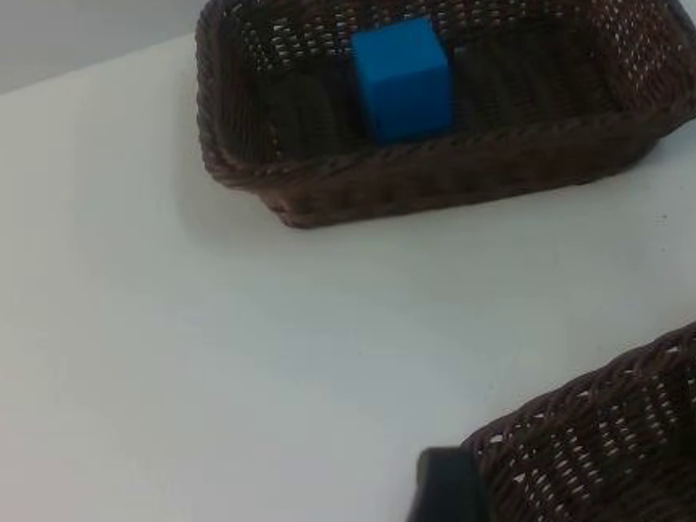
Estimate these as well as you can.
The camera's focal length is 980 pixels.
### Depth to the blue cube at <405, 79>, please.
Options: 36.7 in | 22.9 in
22.9 in

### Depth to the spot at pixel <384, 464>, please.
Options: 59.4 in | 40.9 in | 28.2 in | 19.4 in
19.4 in

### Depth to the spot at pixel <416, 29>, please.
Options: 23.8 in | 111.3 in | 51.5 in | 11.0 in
23.8 in

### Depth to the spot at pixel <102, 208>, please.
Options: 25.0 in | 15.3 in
25.0 in

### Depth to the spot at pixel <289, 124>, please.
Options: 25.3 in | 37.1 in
25.3 in

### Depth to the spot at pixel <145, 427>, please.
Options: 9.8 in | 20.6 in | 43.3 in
20.6 in

